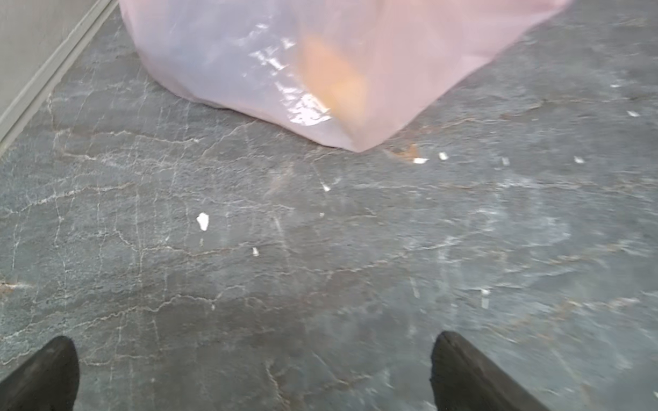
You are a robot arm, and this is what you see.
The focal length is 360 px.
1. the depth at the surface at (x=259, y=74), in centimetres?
Its depth is about 18.8 cm.
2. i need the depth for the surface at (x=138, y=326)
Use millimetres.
It's roughly 157 mm from the lens.
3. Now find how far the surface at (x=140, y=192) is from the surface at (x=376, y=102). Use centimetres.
Roughly 13.9 cm.
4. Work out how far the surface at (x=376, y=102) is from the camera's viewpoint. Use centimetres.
It's about 18.8 cm away.
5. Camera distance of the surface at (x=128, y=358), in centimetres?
Approximately 15.0 cm.
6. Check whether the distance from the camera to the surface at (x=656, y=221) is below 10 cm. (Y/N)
N
